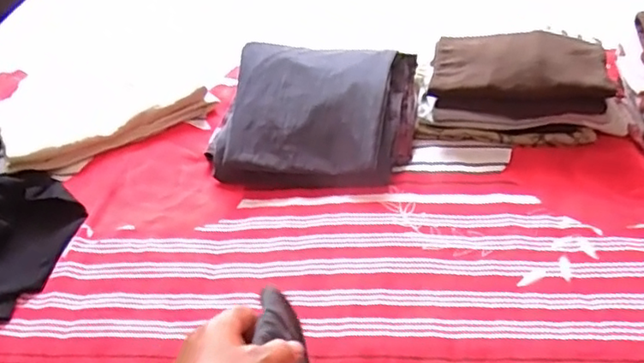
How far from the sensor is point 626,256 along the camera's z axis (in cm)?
64.6

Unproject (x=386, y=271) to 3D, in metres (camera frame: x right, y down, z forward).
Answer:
(0.071, 0.099, 0.667)

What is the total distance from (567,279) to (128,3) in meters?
1.300

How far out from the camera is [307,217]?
2.463ft

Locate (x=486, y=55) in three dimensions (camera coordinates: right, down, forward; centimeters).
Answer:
(23.4, -17.9, 86.0)

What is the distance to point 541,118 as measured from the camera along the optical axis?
0.825 m

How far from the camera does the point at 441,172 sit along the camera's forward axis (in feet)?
2.659

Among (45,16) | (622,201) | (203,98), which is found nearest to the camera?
(622,201)

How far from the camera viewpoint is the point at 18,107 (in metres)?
1.048

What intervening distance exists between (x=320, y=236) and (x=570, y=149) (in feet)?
1.224

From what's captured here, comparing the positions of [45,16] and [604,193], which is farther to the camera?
[45,16]

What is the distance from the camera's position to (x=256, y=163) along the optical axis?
2.655ft

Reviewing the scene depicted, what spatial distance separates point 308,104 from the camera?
2.764 ft

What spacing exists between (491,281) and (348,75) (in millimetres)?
364

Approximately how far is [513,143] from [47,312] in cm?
63.4

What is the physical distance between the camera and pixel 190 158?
35.19 inches

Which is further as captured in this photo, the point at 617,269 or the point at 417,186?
the point at 417,186

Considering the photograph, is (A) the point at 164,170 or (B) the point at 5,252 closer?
(B) the point at 5,252

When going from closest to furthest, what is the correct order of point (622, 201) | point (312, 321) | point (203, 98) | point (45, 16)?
point (312, 321), point (622, 201), point (203, 98), point (45, 16)

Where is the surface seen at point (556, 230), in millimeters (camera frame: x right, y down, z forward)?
(269, 57, 695)

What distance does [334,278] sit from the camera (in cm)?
66.5

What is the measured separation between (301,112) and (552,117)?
342 millimetres

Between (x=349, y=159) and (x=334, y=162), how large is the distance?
0.021 m
